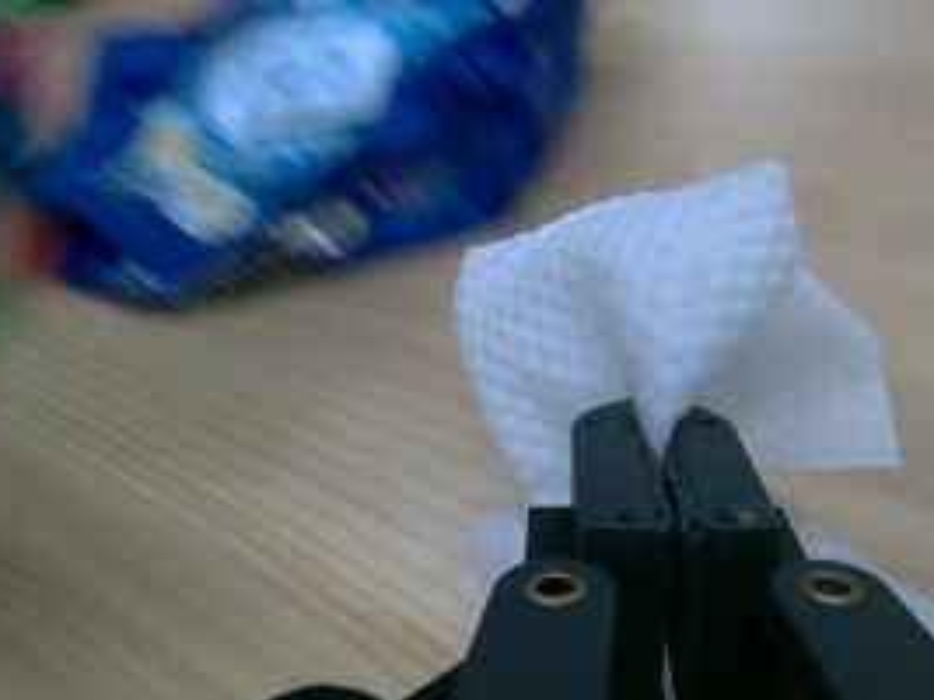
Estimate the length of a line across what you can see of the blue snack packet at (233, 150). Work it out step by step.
Physical size ≈ 18.2 cm
Opposite edges: (38, 195), (577, 71)
Size in the image = √((577 − 38)² + (195 − 71)²) = 553 px
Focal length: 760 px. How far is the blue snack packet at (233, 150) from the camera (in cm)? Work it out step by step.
Depth = focal length × physical size ÷ size in the image = 760 × 18.2 ÷ 553 = 25.0 cm
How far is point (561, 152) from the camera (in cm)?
26.5
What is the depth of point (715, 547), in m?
0.075
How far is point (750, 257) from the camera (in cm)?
12.6
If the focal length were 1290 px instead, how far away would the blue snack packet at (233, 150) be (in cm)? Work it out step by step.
Depth = focal length × physical size ÷ size in the image = 1290 × 18.2 ÷ 553 = 42.5 cm
